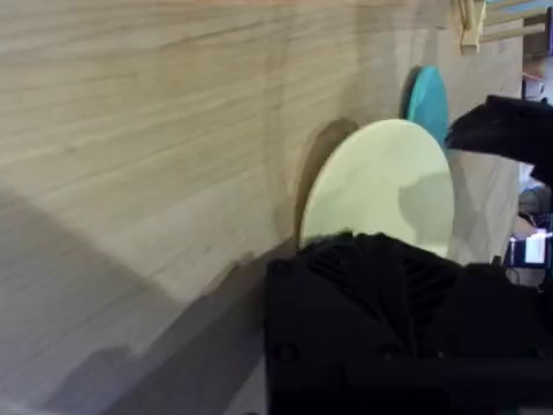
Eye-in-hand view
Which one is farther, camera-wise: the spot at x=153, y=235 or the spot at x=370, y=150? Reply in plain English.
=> Farther: the spot at x=370, y=150
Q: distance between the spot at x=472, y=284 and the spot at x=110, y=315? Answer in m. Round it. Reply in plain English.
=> That's roughly 0.13 m.
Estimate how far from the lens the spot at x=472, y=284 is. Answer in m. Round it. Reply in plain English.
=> Roughly 0.16 m.
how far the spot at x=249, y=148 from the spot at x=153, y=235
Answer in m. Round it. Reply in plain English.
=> It comes to 0.05 m.
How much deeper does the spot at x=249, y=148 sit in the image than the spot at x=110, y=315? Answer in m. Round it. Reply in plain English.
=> The spot at x=249, y=148 sits 0.05 m further back.
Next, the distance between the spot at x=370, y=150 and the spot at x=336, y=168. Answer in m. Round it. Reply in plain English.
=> Straight line: 0.02 m.
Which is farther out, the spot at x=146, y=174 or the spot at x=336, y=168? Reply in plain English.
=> The spot at x=336, y=168 is further.
